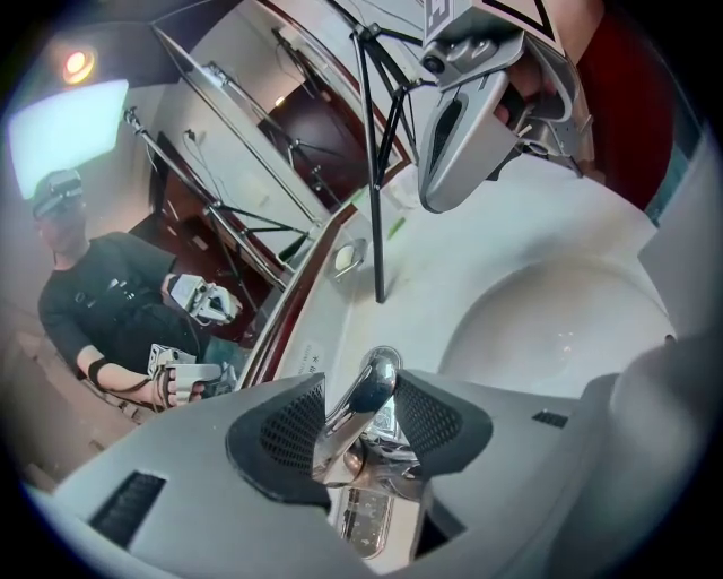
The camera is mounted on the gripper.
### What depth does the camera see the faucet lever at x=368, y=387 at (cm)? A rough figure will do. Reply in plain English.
10cm.

